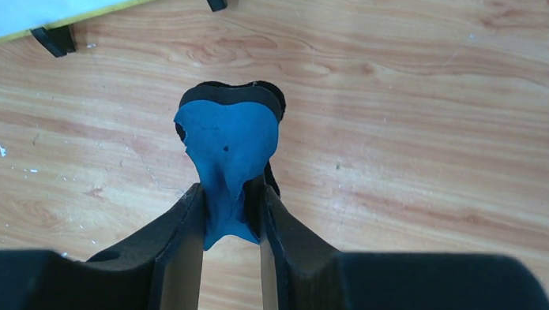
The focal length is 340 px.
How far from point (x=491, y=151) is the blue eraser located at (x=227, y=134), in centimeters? ~27.0 cm
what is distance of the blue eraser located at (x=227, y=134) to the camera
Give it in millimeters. About 114 mm.
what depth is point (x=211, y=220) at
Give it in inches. 5.2 in from the camera.
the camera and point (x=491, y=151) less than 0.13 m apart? No
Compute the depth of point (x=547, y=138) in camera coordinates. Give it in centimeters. Looks like 29.2 cm.
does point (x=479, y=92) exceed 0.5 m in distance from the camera No
